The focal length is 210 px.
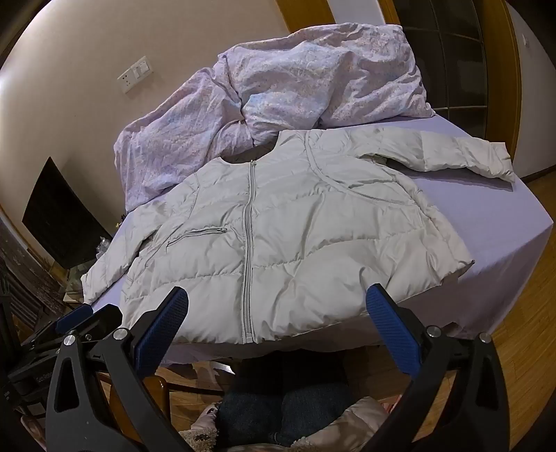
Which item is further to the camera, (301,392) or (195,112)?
(195,112)

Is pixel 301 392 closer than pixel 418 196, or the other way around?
pixel 418 196

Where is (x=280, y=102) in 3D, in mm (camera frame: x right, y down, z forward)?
(12, -360, 541)

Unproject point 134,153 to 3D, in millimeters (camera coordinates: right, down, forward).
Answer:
(-519, -274, 625)

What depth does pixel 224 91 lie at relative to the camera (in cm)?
56.1

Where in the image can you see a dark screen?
(63, 216)

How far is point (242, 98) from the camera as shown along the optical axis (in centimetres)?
57.6

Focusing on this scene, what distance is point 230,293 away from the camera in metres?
0.23

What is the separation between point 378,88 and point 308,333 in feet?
2.13

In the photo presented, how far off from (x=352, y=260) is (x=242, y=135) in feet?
1.77

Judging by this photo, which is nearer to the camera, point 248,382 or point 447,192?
point 447,192

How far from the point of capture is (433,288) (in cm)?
16.3

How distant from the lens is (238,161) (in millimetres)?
617

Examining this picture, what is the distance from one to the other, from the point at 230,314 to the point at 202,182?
41.3cm

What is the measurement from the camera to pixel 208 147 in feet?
1.98

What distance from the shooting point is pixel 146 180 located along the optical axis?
0.65 metres

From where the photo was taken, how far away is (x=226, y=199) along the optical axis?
1.354 feet

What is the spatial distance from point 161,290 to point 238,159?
1.532ft
